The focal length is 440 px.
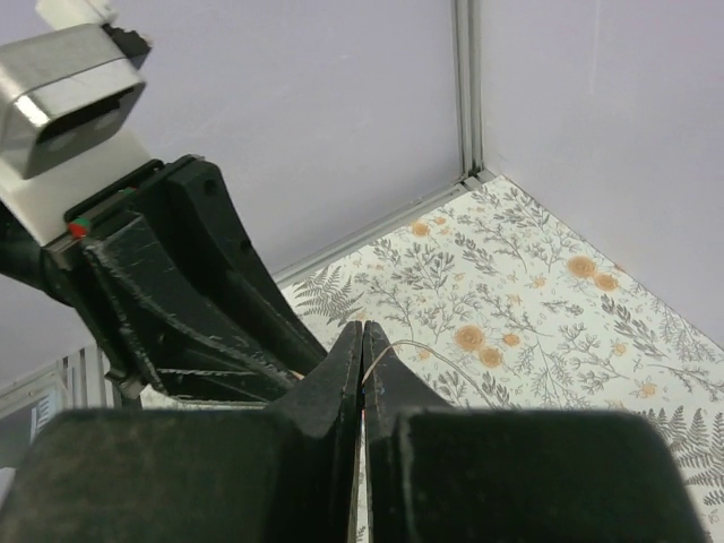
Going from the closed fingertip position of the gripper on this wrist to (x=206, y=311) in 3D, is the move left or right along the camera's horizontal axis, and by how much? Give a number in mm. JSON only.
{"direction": "left", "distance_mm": 64}

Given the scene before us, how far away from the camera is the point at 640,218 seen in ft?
1.805

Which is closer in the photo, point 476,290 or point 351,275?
point 476,290

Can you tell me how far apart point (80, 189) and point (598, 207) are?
0.620 meters

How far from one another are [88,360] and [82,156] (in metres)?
0.674

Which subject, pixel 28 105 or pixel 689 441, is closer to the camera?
pixel 28 105

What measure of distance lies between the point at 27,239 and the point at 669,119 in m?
0.545

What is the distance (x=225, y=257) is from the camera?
200 millimetres

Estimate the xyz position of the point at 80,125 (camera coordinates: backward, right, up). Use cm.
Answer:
(-15.0, -9.8, 5.2)

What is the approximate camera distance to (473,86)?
0.716 metres

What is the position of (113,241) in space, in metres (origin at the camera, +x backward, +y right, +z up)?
(-0.159, -0.092, 0.013)

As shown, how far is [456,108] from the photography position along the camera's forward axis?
2.486ft

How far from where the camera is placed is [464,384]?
57.4 cm

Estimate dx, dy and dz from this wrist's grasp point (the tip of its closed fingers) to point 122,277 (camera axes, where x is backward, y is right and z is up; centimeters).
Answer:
(-1.2, -8.8, 1.9)

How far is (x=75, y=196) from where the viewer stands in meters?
0.174

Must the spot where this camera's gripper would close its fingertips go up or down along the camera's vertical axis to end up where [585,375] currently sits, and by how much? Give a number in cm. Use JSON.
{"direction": "down", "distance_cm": 10.4}

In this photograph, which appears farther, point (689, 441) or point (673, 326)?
point (673, 326)

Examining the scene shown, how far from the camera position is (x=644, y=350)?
21.78 inches

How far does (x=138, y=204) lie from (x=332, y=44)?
50.4cm

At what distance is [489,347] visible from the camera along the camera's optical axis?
1.961ft

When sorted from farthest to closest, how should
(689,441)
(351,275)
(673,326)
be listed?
1. (351,275)
2. (673,326)
3. (689,441)

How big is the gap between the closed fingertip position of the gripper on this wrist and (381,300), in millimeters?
533

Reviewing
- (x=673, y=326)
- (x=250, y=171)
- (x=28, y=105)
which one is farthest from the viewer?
(x=250, y=171)

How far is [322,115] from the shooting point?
0.657m

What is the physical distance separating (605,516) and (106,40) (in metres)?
0.181

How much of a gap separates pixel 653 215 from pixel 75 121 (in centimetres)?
58.8

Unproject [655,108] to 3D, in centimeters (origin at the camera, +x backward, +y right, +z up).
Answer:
(-45.5, 30.0, 17.5)
